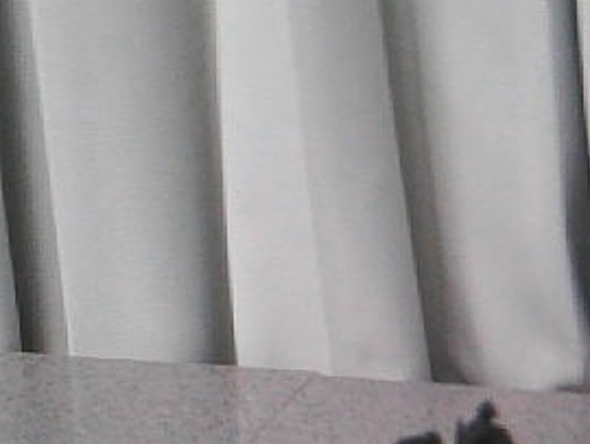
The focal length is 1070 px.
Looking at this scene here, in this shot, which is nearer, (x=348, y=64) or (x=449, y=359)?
(x=348, y=64)

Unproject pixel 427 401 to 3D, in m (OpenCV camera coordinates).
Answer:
(0.078, 0.107, 0.632)

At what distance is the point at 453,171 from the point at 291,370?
165 millimetres

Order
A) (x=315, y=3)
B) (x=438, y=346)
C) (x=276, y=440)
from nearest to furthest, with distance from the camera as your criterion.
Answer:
(x=276, y=440), (x=315, y=3), (x=438, y=346)

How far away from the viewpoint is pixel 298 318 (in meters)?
0.695

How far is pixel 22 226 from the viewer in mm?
776

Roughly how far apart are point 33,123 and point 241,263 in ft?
0.598

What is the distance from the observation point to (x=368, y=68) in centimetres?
64.6

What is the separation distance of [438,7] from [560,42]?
8.3 cm

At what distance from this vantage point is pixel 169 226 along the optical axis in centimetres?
72.6

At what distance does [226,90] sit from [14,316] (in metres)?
0.231

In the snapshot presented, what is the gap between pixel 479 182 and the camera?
67.0cm

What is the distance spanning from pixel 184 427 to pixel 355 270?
0.139m

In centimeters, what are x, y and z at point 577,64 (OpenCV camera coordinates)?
(17.0, -9.5, 63.0)

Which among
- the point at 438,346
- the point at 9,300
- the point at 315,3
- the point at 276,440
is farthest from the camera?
the point at 9,300

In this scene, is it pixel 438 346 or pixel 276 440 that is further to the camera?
pixel 438 346

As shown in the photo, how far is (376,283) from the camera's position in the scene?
668 mm

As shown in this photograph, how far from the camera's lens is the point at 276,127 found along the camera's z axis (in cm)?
66.4

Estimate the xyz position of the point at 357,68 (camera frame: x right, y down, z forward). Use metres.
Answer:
(0.037, -0.092, 0.642)

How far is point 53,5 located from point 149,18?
0.057m

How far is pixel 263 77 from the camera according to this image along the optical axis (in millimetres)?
662

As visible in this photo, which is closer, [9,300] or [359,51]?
[359,51]

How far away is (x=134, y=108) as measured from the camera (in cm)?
70.9
